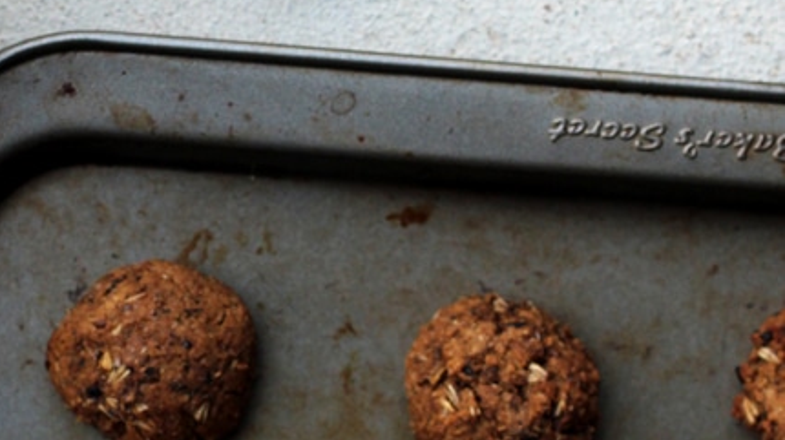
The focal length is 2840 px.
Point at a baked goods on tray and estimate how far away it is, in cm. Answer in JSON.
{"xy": [156, 358], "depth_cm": 59.4}
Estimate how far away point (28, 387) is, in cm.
61.5
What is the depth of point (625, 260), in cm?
60.9
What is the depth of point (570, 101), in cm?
59.5
